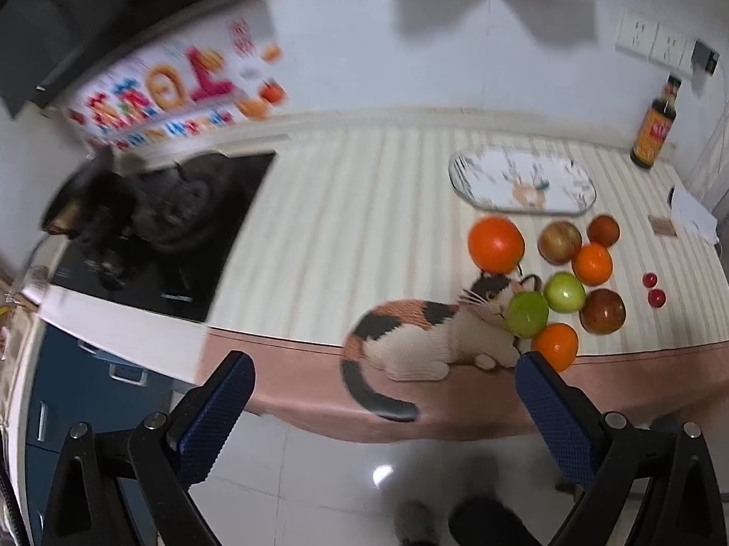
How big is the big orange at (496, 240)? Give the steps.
Actual span ~ 7.8 cm
Edge pixels: (496, 216), (496, 274)
Apparent span = 274 - 216 = 58 px
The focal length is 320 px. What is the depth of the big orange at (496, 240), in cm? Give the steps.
Depth = focal length * actual span / apparent span = 320 * 7.8 / 58 = 43.0 cm
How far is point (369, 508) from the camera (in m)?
0.849
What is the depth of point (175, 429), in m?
0.065
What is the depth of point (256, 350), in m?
0.404
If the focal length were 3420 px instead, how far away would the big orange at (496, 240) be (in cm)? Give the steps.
Depth = focal length * actual span / apparent span = 3420 * 7.8 / 58 = 459.9 cm
